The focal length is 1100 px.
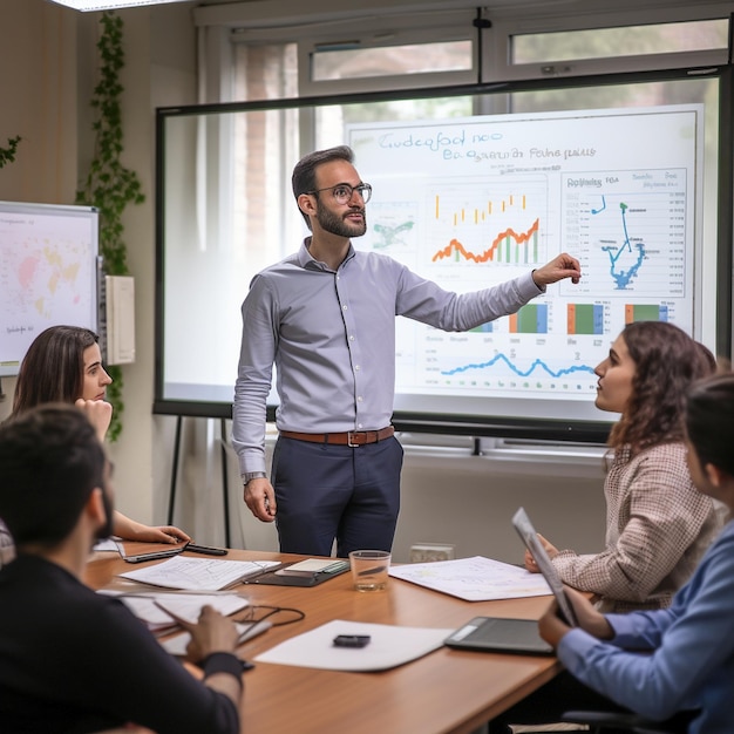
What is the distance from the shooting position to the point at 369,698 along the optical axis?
1.67m

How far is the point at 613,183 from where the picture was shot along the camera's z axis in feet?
12.7

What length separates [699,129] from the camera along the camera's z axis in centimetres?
376

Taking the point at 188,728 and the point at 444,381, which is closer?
the point at 188,728

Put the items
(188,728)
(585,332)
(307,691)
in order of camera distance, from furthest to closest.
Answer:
1. (585,332)
2. (307,691)
3. (188,728)

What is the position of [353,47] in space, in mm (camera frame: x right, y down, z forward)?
(-55, -1314, 4508)

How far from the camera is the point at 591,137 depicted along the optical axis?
3.89 m

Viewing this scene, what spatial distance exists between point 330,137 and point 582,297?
1.23 meters

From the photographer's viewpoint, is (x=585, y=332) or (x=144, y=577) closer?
(x=144, y=577)

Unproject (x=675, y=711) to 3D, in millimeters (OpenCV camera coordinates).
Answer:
(484, 539, 1718)

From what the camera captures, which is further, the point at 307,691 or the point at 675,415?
the point at 675,415

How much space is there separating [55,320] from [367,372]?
57.0 inches

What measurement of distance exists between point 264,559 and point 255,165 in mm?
2295

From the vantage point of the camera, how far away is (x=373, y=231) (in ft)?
13.8

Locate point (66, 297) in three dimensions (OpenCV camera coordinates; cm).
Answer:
(-115, -27, 418)

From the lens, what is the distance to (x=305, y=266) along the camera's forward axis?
3.36 meters

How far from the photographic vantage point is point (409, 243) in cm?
417

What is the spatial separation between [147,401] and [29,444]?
3216mm

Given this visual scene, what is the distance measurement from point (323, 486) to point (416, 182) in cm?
145

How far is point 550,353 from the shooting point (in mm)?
3961

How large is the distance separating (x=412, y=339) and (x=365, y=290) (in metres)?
0.84

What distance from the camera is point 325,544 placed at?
3209 millimetres

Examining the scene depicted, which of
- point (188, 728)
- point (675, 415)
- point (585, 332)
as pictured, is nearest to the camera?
point (188, 728)
